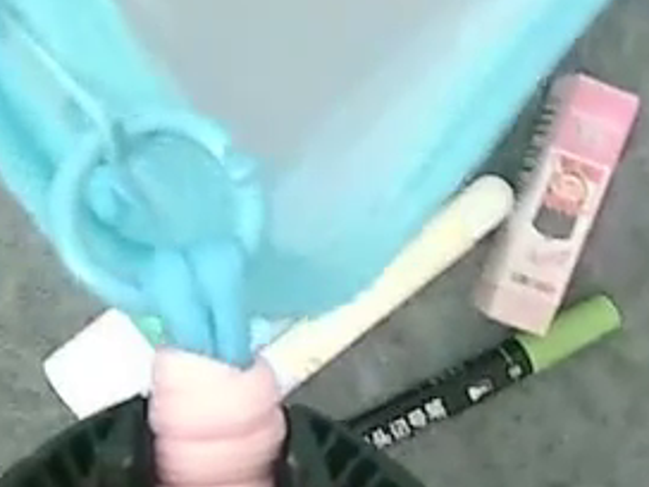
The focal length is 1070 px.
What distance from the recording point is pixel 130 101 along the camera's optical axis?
133 millimetres

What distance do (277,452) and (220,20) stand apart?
138mm

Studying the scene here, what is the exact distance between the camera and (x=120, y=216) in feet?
0.426

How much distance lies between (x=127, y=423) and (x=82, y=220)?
0.025 meters

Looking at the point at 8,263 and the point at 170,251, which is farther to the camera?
the point at 8,263

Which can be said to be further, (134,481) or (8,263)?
(8,263)

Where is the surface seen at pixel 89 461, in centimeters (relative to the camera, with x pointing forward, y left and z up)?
(11.8, 2.6, -2.4)

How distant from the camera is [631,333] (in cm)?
27.2

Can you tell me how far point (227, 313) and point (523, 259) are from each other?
141 millimetres

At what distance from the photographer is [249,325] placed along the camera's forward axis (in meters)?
0.131

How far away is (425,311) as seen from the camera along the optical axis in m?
0.262

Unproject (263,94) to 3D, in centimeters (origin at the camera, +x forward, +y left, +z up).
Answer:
(24.7, 1.4, 3.4)

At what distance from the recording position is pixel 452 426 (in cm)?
26.6

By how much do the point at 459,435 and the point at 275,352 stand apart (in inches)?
2.07

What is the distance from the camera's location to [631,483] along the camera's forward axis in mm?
276

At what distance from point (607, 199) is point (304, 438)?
0.526 ft

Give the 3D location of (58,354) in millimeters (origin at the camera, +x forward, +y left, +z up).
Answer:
(234, 58, -24)

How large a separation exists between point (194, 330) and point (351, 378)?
136 millimetres

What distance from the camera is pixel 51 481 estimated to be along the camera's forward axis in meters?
0.111

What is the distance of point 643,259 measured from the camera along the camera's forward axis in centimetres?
27.0
